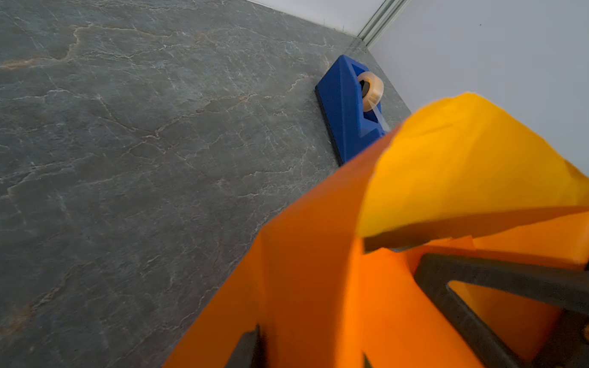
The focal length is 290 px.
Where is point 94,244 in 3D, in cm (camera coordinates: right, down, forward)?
(-13.3, 3.7, 18.9)

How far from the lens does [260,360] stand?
8.4 cm

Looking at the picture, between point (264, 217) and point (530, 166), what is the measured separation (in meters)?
0.205

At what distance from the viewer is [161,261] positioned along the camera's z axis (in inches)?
8.16

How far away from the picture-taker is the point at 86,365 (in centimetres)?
15.9

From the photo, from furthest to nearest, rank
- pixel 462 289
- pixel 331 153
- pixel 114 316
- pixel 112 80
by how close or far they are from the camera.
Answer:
pixel 331 153 > pixel 112 80 > pixel 114 316 > pixel 462 289

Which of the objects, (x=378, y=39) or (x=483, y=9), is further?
(x=378, y=39)

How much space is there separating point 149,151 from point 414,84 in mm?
641

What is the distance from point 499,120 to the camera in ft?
0.368

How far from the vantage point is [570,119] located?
20.80 inches

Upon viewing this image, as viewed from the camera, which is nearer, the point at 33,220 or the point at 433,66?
the point at 33,220

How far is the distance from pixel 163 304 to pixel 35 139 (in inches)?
5.53

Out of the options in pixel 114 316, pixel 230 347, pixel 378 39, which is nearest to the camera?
pixel 230 347

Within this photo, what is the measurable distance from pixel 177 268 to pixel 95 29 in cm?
23.3

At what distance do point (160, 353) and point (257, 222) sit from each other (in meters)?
0.123

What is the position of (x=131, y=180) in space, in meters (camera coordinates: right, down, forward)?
(-0.128, -0.003, 0.224)

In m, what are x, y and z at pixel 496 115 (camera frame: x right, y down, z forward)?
(0.077, -0.024, 0.111)

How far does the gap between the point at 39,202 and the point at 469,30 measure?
0.762m

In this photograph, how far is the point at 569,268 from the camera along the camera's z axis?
0.119 meters

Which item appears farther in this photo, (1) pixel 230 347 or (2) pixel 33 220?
(2) pixel 33 220

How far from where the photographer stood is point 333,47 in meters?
0.596

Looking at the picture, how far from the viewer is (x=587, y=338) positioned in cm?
11.3

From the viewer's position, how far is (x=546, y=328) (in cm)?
12.8
